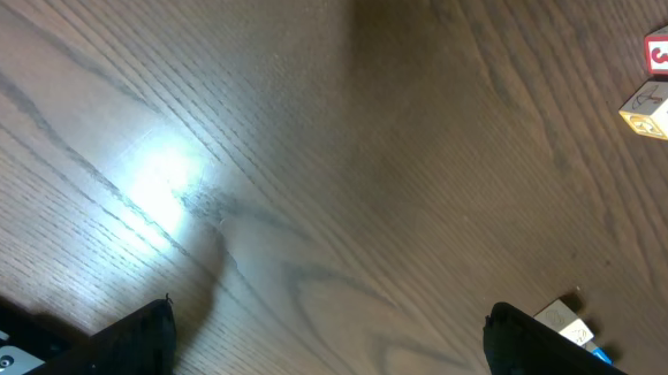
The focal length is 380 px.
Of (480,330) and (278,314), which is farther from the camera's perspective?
(480,330)

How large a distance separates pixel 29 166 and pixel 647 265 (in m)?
0.529

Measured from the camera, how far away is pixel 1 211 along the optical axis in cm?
26.8

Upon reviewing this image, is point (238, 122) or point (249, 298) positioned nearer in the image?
point (238, 122)

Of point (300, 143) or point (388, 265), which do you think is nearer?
point (300, 143)

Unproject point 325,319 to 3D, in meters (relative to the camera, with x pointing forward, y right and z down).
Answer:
(0.330, -0.008, 0.117)

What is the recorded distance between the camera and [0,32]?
23.2 cm

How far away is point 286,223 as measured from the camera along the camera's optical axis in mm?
296

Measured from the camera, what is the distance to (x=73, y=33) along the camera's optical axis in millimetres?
237

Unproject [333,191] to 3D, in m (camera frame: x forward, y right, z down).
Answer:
(0.292, 0.000, 0.003)

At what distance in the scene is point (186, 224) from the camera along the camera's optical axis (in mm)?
287

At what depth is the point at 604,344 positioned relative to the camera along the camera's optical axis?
38.0 centimetres

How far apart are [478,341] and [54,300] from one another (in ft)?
1.226

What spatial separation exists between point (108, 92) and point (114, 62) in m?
0.020

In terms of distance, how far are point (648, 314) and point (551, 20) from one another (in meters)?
0.314

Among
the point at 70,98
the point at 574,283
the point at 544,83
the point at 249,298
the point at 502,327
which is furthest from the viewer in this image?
the point at 574,283

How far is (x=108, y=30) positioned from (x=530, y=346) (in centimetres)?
28.0

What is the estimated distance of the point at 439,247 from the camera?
0.320 m

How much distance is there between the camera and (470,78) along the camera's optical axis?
276 millimetres

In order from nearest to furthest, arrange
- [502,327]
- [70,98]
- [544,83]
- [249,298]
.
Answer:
[502,327] → [70,98] → [544,83] → [249,298]

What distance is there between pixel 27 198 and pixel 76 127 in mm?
68

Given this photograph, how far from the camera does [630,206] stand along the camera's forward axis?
1.082 ft

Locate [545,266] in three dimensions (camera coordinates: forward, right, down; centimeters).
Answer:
(34.0, 19.3, 7.2)
